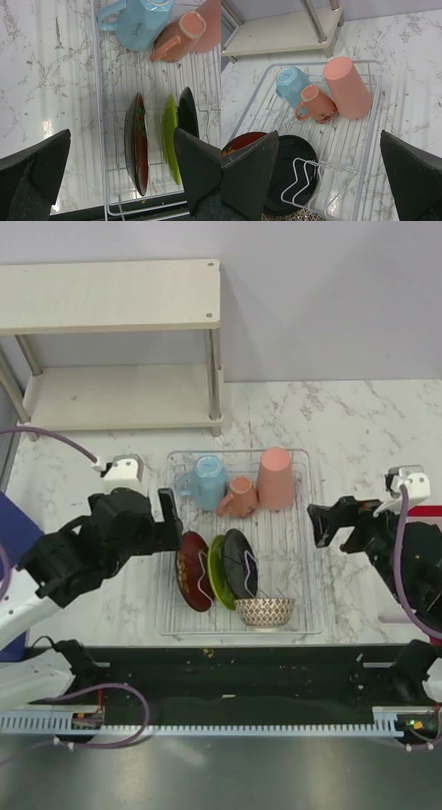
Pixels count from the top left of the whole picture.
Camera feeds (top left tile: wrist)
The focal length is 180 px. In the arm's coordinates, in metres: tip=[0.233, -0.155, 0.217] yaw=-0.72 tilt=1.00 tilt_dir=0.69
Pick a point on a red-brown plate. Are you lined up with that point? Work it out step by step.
Red-brown plate: at (137, 142)
Spot straight below the gripper: (97, 131)
Gap right in the image ≈ 0.034 m
Gap up in the image ≈ -0.013 m
Image right, in the arm's axes = (cos(yaw), sin(yaw)) = (cos(-0.72), sin(-0.72)) = (0.752, -0.659)
Image up, in the arm's axes = (-sin(yaw), cos(yaw)) = (0.659, 0.752)
Move = gap right × image right + gap up × image up = 0.034 × (0.752, -0.659) + (-0.013) × (0.659, 0.752) = (0.017, -0.032) m
Target = tip + move = (0.233, -0.155) + (0.017, -0.032) = (0.250, -0.187) m
Distance to move = √(0.017² + (-0.032)²) = 0.036 m
Lined up (within 0.02 m)? 0.036 ≥ 0.02, so no
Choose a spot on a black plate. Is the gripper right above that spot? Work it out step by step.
Black plate: at (188, 113)
Spot straight below the gripper: (97, 131)
Gap right in the image ≈ 0.114 m
Gap up in the image ≈ 0.026 m
Image right, in the arm's axes = (cos(yaw), sin(yaw)) = (cos(-0.72), sin(-0.72)) = (0.752, -0.659)
Image up, in the arm's axes = (-sin(yaw), cos(yaw)) = (0.659, 0.752)
Move = gap right × image right + gap up × image up = 0.114 × (0.752, -0.659) + 0.026 × (0.659, 0.752) = (0.103, -0.056) m
Target = tip + move = (0.233, -0.155) + (0.103, -0.056) = (0.336, -0.211) m
Distance to move = √(0.103² + (-0.056)²) = 0.117 m
Lined up (within 0.02 m)? 0.117 ≥ 0.02, so no
